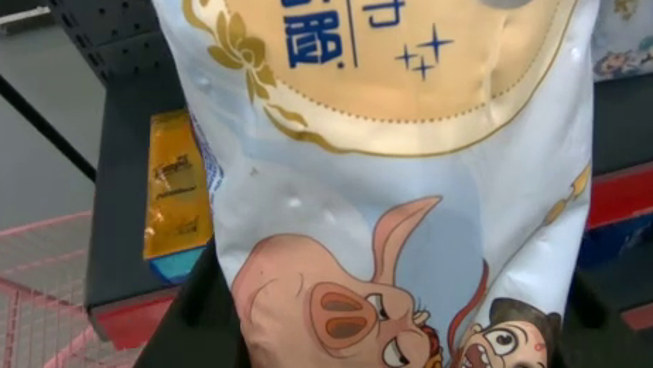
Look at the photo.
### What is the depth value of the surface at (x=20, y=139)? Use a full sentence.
Seen from the camera, the surface at (x=20, y=139) lies at a depth of 203.0 cm.

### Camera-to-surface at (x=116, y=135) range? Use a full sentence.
The range from the camera to the surface at (x=116, y=135) is 51.1 cm.

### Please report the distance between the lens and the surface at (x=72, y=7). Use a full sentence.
The z-distance from the camera to the surface at (x=72, y=7) is 50.5 cm.

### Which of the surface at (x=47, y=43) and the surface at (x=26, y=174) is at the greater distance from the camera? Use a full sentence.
Between the surface at (x=47, y=43) and the surface at (x=26, y=174), the one lying at greater depth is the surface at (x=47, y=43).

